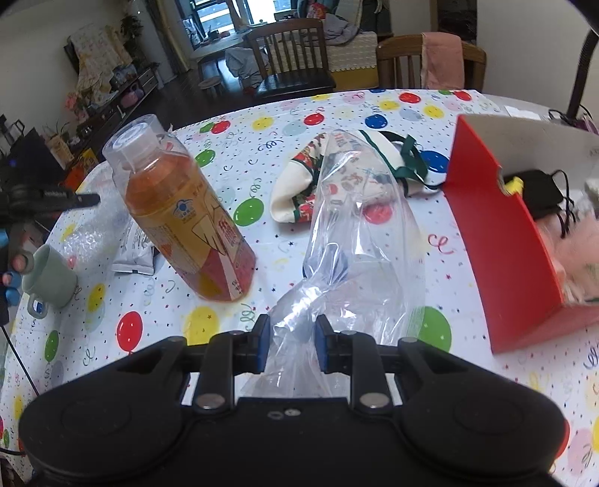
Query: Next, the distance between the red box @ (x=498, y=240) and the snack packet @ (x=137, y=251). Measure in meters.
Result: 0.375
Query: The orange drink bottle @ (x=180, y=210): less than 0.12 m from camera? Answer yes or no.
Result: No
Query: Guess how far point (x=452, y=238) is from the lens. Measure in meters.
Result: 0.256
